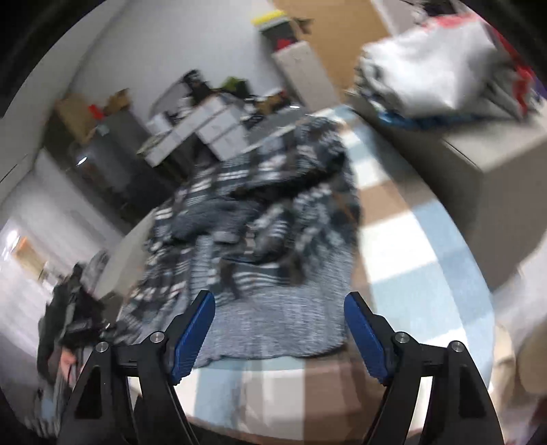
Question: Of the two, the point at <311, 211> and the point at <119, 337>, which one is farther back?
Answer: the point at <119, 337>

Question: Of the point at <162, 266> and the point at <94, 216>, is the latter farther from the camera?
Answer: yes

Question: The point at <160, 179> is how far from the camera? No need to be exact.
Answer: around 180cm

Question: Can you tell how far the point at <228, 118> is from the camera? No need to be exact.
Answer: around 145cm

